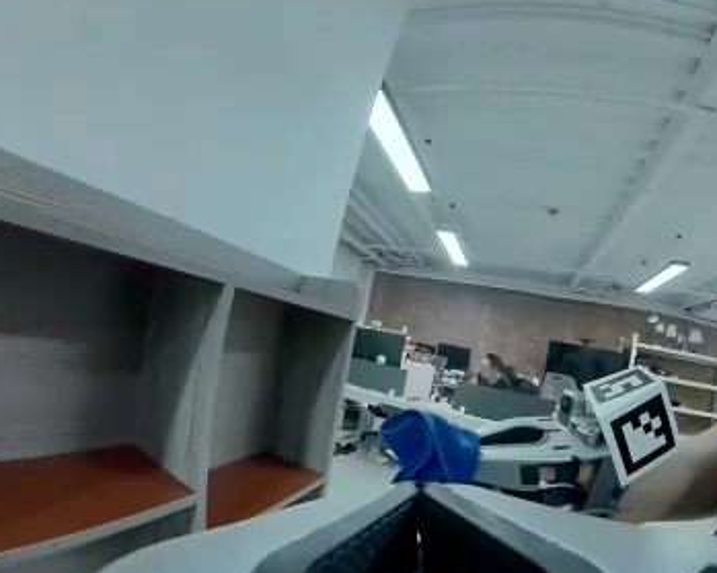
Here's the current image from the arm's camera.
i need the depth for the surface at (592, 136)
181.7 centimeters
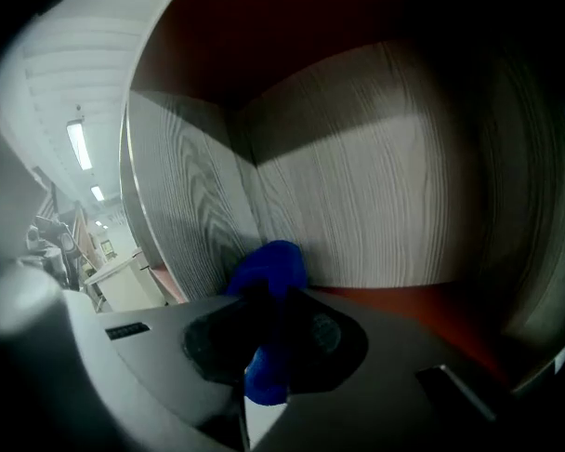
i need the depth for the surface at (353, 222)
14.0 centimeters
